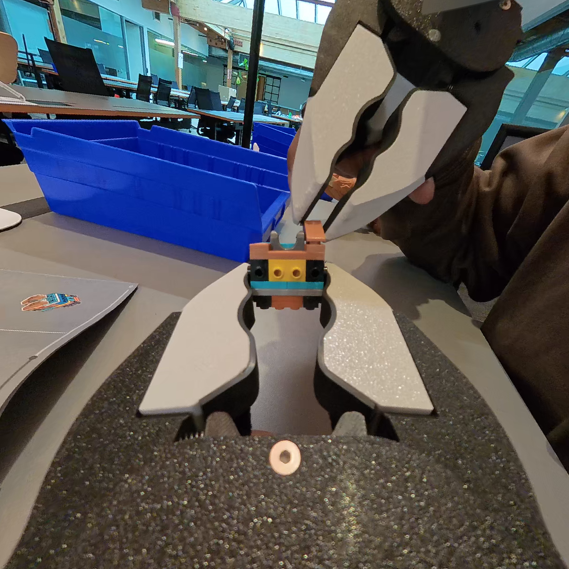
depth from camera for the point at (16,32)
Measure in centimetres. 457.6
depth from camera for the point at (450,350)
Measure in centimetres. 26.7
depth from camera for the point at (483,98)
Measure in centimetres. 12.2
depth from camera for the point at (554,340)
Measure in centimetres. 21.1
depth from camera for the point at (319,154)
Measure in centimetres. 11.4
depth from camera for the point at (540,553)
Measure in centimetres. 4.1
